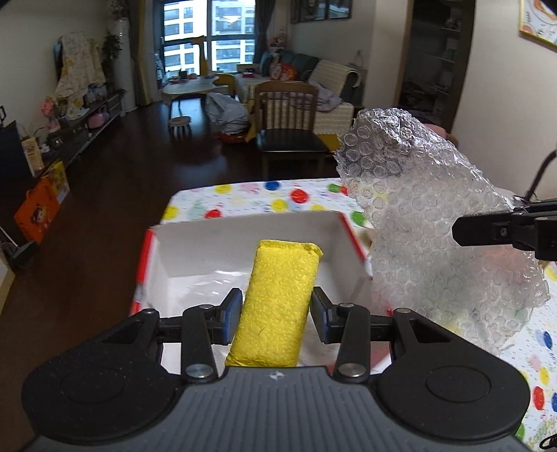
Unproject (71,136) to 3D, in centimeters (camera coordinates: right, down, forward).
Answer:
(-218.6, -102.8, 202.6)

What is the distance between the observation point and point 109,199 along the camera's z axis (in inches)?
70.06

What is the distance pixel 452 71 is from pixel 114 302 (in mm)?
3862

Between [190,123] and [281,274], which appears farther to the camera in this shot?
[190,123]

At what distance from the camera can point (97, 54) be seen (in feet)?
7.984

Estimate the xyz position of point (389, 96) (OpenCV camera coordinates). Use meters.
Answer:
(0.991, -1.184, 1.904)

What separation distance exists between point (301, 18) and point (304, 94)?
90.95 inches

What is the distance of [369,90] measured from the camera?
6.070ft

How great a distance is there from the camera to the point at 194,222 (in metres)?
0.348

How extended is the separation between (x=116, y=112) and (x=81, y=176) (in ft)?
5.663

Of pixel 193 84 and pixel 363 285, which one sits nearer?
pixel 363 285

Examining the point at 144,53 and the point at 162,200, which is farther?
the point at 144,53

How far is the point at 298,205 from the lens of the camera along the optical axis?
1.854 ft

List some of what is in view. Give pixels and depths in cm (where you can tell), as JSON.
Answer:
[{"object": "box floor", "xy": [198, 285], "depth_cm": 39.7}, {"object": "wrap", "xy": [428, 216]}, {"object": "white-lined red box", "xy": [244, 229], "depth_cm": 37.2}, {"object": "wooden chair", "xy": [289, 118], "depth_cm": 176.1}, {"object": "yellow sponge", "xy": [279, 299], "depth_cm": 13.6}]

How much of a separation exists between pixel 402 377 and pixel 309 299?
0.087 m

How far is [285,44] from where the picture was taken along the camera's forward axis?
3576 mm

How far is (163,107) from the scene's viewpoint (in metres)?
3.595

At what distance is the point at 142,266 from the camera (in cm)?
28.7
